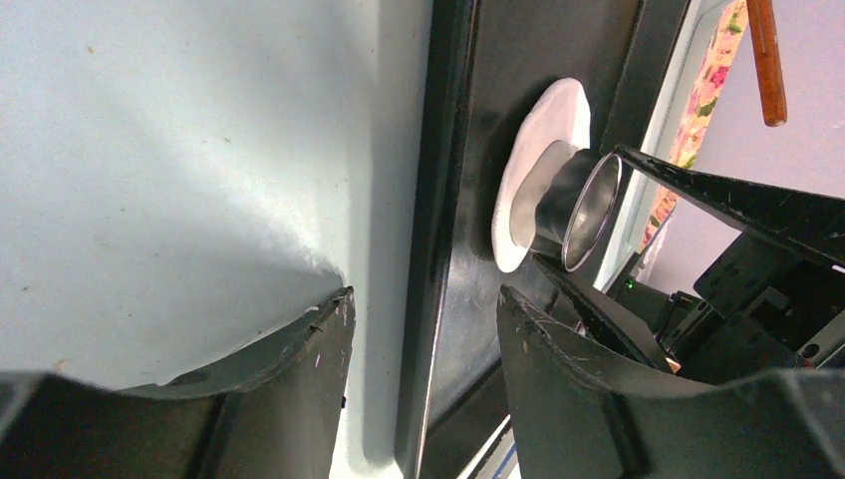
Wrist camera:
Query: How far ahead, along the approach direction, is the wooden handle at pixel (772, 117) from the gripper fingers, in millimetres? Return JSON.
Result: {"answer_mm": 235}
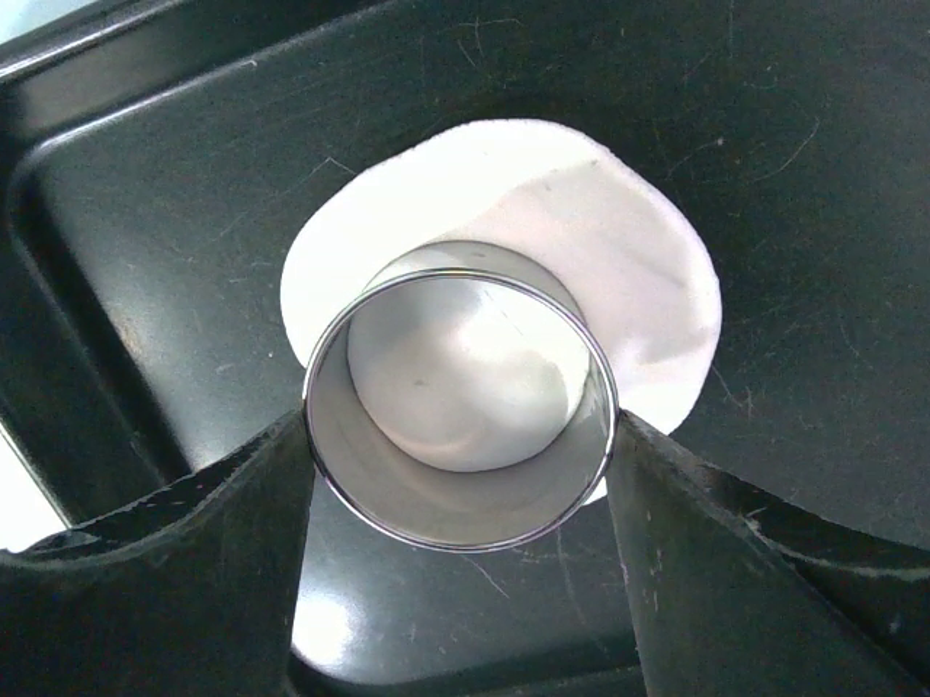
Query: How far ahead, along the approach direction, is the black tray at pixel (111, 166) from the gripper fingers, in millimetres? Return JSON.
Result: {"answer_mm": 53}
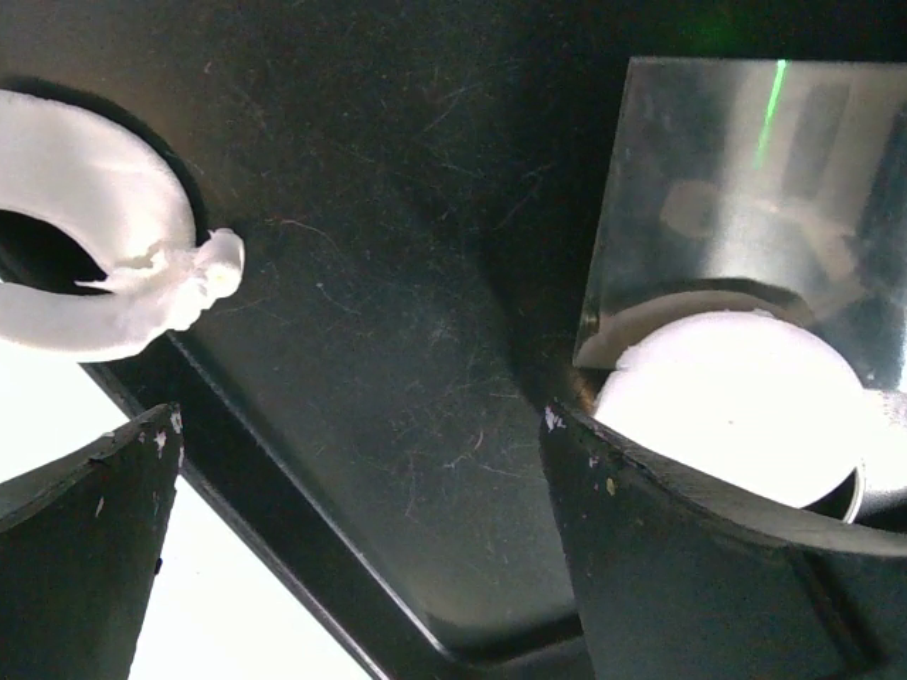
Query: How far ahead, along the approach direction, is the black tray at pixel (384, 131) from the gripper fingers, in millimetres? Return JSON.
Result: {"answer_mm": 67}
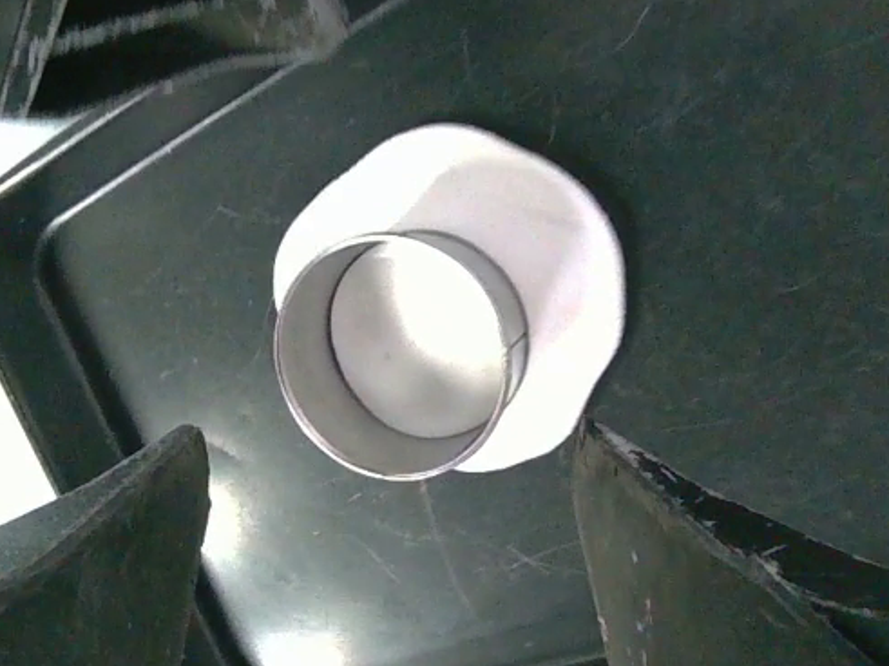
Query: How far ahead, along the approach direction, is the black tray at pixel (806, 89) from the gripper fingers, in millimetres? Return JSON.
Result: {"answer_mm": 95}
